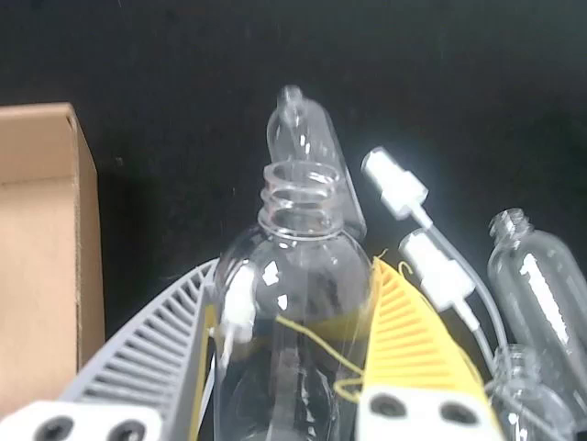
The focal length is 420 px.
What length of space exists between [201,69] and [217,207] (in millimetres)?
146

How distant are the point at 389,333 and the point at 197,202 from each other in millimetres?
195

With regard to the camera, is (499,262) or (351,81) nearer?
(499,262)

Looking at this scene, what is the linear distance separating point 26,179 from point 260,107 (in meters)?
0.171

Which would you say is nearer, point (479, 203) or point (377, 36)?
point (479, 203)

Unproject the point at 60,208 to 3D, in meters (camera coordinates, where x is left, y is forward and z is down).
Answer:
(0.137, 0.258, -0.004)

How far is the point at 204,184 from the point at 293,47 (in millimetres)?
178

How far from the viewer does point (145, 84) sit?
33.6cm

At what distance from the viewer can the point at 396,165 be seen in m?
0.301

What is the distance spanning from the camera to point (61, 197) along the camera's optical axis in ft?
0.860

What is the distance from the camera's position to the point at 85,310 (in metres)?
0.185

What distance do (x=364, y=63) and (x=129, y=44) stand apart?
20.8cm

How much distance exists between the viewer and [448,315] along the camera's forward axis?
0.235 meters

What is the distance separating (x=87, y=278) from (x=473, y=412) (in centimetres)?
17.6

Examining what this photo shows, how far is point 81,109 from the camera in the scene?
31.4 centimetres

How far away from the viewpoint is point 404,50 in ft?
1.303

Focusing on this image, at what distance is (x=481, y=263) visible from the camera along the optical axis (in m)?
0.265

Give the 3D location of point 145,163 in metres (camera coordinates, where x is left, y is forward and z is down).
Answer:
(0.095, 0.289, -0.035)

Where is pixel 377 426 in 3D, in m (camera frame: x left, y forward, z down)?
(-0.016, 0.071, 0.036)

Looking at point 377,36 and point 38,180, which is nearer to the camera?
point 38,180

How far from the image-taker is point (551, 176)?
315 millimetres
